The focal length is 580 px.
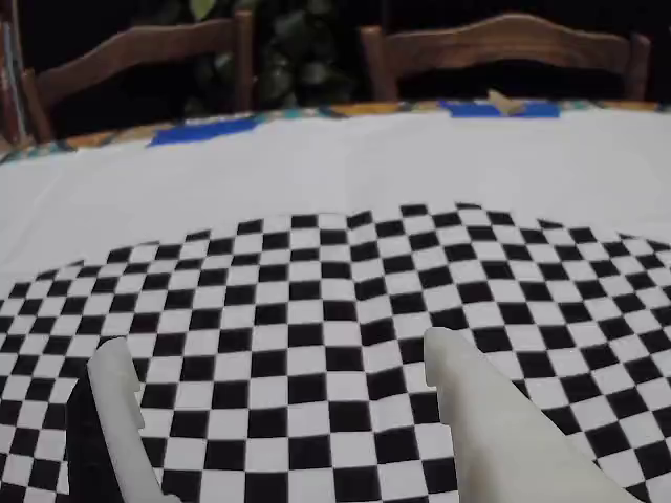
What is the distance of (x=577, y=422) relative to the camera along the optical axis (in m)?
0.256

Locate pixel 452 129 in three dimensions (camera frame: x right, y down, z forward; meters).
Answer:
(0.075, -0.117, 0.562)

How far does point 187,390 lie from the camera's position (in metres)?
0.282

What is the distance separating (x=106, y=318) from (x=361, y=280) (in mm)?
169

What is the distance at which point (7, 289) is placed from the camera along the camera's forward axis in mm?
355

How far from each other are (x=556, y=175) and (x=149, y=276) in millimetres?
341

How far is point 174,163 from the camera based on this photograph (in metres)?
0.520

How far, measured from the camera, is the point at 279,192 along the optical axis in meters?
0.461

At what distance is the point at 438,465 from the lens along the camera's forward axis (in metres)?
0.241

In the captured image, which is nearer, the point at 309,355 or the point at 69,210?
the point at 309,355

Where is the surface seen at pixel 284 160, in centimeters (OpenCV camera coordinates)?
(-8.3, -7.8, 51.1)

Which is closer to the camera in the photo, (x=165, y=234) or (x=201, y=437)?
(x=201, y=437)

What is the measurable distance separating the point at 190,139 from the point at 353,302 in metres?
0.323

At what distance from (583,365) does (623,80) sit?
1.743 ft

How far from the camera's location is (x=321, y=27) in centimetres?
100.8

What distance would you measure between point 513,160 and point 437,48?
0.252m

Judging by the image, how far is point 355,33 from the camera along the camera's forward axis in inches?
40.72

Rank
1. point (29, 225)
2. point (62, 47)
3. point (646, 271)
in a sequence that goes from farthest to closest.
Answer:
1. point (62, 47)
2. point (29, 225)
3. point (646, 271)

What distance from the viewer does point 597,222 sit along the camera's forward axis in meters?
0.413

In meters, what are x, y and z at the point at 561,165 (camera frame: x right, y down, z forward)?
(0.167, -0.074, 0.494)

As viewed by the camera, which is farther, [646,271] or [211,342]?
[646,271]

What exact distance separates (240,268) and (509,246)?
0.180m

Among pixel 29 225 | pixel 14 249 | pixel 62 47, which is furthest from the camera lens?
pixel 62 47
